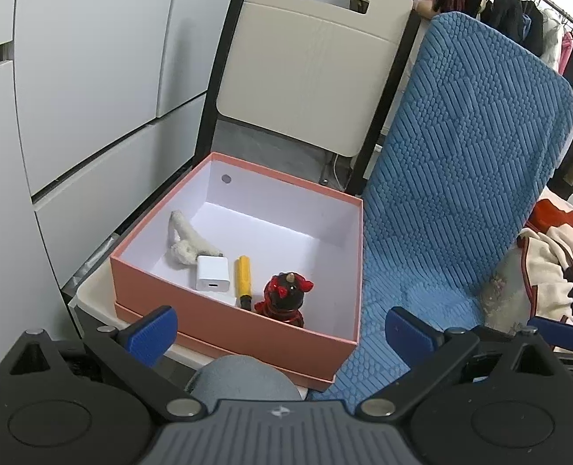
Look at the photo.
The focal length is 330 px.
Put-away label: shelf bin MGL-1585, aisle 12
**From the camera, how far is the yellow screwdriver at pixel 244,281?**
about 0.531 m

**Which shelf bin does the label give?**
MGL-1585

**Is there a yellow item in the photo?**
Yes, there is a slim yellow item in view.

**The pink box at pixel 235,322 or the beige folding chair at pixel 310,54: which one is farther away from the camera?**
the beige folding chair

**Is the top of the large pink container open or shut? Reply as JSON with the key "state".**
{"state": "open"}

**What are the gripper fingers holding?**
Nothing

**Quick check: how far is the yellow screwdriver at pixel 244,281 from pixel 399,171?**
about 0.348 m

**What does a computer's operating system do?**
It manages the computer's hardware and lets other programs run on it.

